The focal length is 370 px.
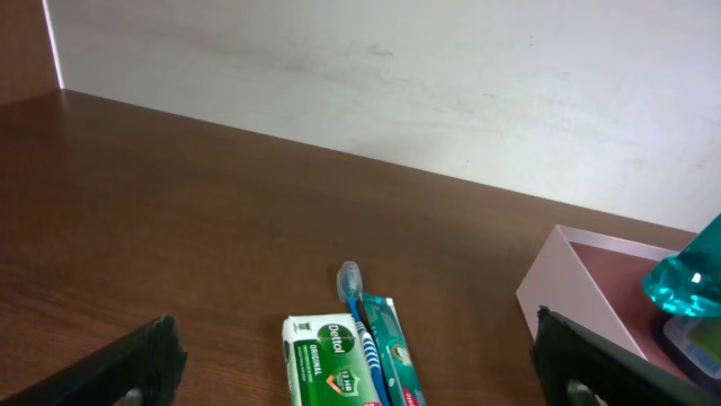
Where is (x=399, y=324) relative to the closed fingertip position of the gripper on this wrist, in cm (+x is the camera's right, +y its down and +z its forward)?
(3.5, 7.4, 23.2)

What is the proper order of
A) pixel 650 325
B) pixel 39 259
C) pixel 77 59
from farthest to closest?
pixel 77 59 > pixel 650 325 > pixel 39 259

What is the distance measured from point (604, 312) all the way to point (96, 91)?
30.37 inches

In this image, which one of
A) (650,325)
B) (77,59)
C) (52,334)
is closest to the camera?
(52,334)

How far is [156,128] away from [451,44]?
18.24 inches

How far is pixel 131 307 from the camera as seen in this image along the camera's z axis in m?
0.28

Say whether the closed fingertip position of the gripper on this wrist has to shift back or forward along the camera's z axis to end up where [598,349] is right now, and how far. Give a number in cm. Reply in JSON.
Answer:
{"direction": "back", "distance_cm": 2.4}

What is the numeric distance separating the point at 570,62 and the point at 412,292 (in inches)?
16.43

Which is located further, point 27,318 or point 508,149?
point 508,149

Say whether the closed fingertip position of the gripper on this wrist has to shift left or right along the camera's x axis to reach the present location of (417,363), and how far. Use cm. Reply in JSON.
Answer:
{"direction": "right", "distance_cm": 4.7}

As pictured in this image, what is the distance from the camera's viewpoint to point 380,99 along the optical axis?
22.80 inches

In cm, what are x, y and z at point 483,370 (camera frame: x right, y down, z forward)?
(10.2, 13.9, 30.3)

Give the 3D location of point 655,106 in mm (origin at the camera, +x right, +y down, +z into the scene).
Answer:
(441, -146, 543)

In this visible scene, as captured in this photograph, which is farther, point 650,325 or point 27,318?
point 650,325

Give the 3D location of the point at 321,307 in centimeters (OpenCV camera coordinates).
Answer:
(-3.5, 9.2, 32.5)

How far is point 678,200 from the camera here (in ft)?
2.00

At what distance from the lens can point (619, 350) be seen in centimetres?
7.0

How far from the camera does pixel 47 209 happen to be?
1.181 ft

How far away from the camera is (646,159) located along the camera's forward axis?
58.3 cm

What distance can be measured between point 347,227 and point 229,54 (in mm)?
346

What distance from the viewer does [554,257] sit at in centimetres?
33.8

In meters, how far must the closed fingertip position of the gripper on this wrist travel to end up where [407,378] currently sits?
0.19

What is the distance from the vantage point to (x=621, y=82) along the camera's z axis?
0.53 meters

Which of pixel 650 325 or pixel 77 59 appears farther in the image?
pixel 77 59

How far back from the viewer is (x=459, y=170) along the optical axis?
62.5 centimetres

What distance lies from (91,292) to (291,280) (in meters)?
0.16

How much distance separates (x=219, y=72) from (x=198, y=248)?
0.35 metres
